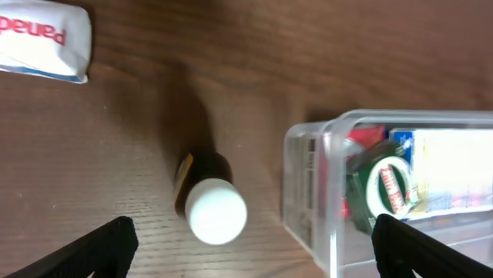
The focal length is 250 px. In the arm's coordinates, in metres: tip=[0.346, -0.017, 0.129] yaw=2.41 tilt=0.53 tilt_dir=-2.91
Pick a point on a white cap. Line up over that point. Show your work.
White cap: at (209, 205)
Going straight down, the gripper lands at: (228, 207)
Gap right in the image ~ -0.008 m
Gap up in the image ~ 0.002 m
Image right, in the arm's axes = (cos(yaw), sin(yaw)) = (cos(2.41), sin(2.41)) = (-0.744, 0.668)
Image up, in the arm's axes = (-sin(yaw), cos(yaw)) = (-0.668, -0.744)
Move = gap right * image right + gap up * image up = -0.008 * (-0.744, 0.668) + 0.002 * (-0.668, -0.744) = (0.005, -0.007) m
Goal = tip + move = (0.346, -0.017) + (0.005, -0.007) = (0.351, -0.024) m
Length of the move = sqrt(0.005**2 + (-0.007)**2) = 0.009 m
Lined up before the move (within 0.02 m)? 0.009 < 0.02, so yes
